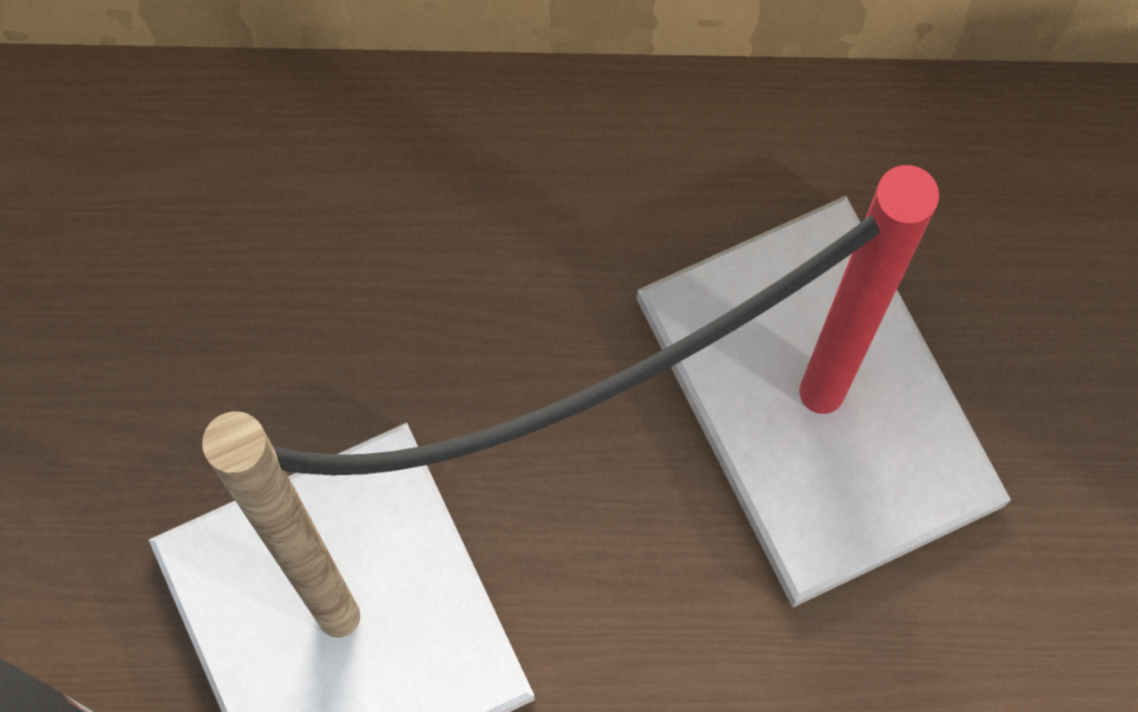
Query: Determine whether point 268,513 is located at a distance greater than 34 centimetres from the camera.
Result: yep
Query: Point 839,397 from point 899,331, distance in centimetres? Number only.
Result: 4.3
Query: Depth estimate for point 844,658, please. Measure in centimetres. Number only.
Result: 74.4
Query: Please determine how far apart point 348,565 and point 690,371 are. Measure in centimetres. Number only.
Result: 13.7
